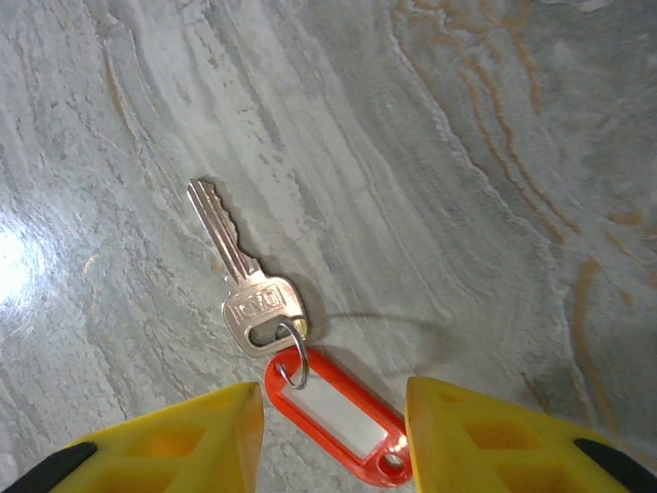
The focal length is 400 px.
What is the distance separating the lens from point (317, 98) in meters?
0.10

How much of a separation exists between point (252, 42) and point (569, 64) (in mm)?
70

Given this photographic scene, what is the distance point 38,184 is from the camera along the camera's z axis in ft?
0.43

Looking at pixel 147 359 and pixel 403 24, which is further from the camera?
pixel 147 359

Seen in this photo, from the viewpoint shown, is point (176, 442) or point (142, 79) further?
point (142, 79)

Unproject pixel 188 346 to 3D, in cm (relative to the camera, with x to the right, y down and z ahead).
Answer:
(-4.4, 3.1, 12.5)

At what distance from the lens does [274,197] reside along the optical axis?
0.10m

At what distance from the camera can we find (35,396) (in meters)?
0.16

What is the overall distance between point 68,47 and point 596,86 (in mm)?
137

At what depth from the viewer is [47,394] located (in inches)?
6.05

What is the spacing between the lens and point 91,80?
0.12 meters

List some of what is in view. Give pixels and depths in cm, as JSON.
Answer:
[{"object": "marble table", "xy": [462, 185], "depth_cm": 8.8}, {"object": "silver key", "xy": [246, 286], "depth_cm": 11.1}]

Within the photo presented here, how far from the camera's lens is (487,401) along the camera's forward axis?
0.08 metres

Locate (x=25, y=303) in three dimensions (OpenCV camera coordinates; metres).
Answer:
(-0.113, 0.021, 0.147)

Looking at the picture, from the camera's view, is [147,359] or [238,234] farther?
[147,359]

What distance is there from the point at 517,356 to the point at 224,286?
0.08 m

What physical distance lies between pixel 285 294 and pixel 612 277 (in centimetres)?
7.5

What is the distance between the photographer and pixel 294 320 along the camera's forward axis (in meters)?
0.11
